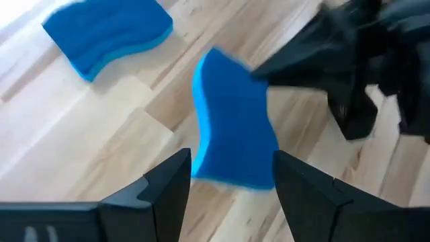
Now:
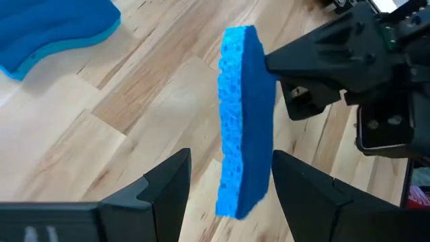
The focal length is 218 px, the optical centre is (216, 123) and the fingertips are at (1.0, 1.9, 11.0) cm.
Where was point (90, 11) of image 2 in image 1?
[147, 21]
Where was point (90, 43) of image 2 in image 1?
[146, 48]
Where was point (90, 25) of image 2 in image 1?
[146, 32]
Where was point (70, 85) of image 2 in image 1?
[128, 86]
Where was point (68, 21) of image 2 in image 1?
[129, 30]
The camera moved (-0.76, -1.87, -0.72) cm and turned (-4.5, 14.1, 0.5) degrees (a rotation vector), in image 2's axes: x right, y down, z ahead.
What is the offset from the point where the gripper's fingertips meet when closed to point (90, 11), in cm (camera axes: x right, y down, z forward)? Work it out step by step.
Same point in image 1: (147, 21)
Lens distortion: small
Without the rotation = (147, 21) rotated by (4.5, -14.1, -0.5) degrees = (75, -14)
Shift in y = -14 - 11 = -25 px
Pixels from centre = -14 - 123 = -137 px
Depth = (focal length × move down - pixels from centre × move ahead) / shift = (218 × (-1.87) - (-137) × (-0.72)) / (-25) = (-407.66 - 98.64) / (-25) = -506.3 / (-25) = 20.3 cm
Right of the camera ≈ -11.9 cm
Down from the camera ≈ -10.5 cm
Offset = (right, down, depth) - fingertips = (-11.9, -10.5, 20.3) - (1.0, 1.9, 11.0) = (-12.9, -12.4, 9.3) cm
Between the fingers? no
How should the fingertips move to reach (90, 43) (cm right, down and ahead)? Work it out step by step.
Same point in image 1: (146, 48)
Lens distortion: small
Without the rotation = (146, 48) rotated by (4.5, -14.1, -0.5) degrees = (76, 18)
Shift in y = 18 - 43 = -25 px
Pixels from centre = 18 - 123 = -105 px
Depth = (focal length × move down - pixels from centre × move ahead) / shift = (218 × (-1.87) - (-105) × (-0.72)) / (-25) = (-407.66 - 75.6) / (-25) = -483.26 / (-25) = 19.3 cm
Right of the camera ≈ -11.3 cm
Down from the camera ≈ -7.2 cm
Offset = (right, down, depth) - fingertips = (-11.3, -7.2, 19.3) - (1.0, 1.9, 11.0) = (-12.3, -9.1, 8.3) cm
Between the fingers? no
